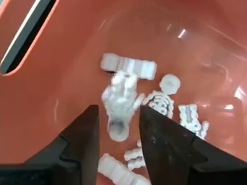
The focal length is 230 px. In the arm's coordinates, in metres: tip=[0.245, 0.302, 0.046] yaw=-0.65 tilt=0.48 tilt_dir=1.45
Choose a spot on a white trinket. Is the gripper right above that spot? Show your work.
White trinket: pixel (118, 97)
Spot straight below the gripper: (130, 110)
Offset right in the picture ≈ -0.007 m
Offset up in the picture ≈ 0.007 m
Picture right, in the arm's axes = (cos(yaw), sin(yaw)) = (cos(-0.65), sin(-0.65)) = (0.796, -0.605)
Picture up, in the arm's axes = (-sin(yaw), cos(yaw)) = (0.605, 0.796)
Move = offset right × picture right + offset up × picture up = -0.007 × (0.796, -0.605) + 0.007 × (0.605, 0.796) = (-0.001, 0.010) m
New position = tip + move = (0.245, 0.302) + (-0.001, 0.010) = (0.244, 0.312) m
Distance to move = √((-0.001)² + 0.010²) = 0.010 m
Lined up (within 0.02 m)? 0.010 < 0.02, so yes
